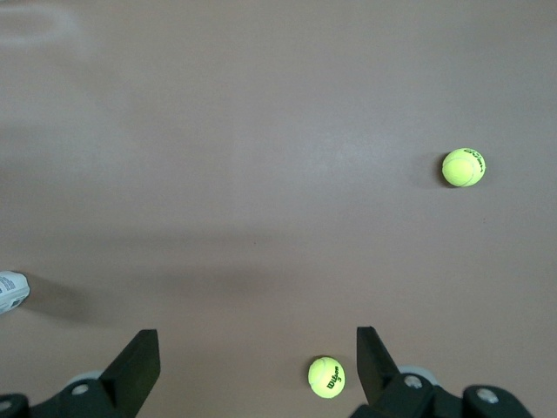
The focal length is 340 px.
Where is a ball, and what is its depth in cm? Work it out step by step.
Position in the image: (325, 376)
Edges: (307, 377), (345, 377)
Span in the image = 345 − 307 = 38 px
Real span ≈ 6.8 cm
Depth = focal length × real span / span in the image = 340 × 6.8 / 38 = 60.8 cm
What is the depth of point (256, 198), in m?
0.635
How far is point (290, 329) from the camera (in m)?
0.655
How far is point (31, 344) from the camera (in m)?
0.677
